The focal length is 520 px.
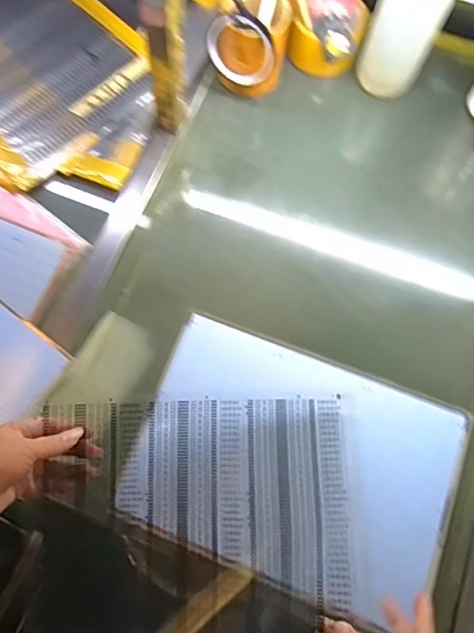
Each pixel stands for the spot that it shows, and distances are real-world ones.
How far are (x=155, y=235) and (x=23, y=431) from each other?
0.277 m

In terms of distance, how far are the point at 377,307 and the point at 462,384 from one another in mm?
125

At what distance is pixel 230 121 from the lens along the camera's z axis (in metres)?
0.724

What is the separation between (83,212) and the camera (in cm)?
62.3

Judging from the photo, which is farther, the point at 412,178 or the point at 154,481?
the point at 412,178

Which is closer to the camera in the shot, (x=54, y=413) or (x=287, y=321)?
(x=54, y=413)

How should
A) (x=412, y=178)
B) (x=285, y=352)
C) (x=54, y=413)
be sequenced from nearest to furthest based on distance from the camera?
(x=54, y=413) → (x=285, y=352) → (x=412, y=178)

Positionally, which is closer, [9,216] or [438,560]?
[438,560]

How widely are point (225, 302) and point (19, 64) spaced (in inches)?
17.15

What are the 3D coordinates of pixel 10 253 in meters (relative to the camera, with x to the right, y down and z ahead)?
(-0.273, -0.076, 0.601)

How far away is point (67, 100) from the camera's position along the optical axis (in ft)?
2.227

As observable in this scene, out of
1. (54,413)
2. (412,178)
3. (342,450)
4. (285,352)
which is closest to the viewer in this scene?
(54,413)

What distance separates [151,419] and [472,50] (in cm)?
60.4

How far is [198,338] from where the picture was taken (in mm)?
592

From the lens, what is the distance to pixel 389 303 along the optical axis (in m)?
0.634

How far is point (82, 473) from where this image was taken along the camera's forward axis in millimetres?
512

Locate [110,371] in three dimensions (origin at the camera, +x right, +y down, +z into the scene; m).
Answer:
(-0.147, 0.064, 0.588)

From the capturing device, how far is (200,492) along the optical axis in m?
0.537

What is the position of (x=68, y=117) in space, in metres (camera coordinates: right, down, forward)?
(-0.223, -0.263, 0.664)

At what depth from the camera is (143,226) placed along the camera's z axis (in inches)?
24.88

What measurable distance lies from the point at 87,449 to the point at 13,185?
0.343 m

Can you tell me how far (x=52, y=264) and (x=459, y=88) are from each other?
0.576m

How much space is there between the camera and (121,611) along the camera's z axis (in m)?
0.508
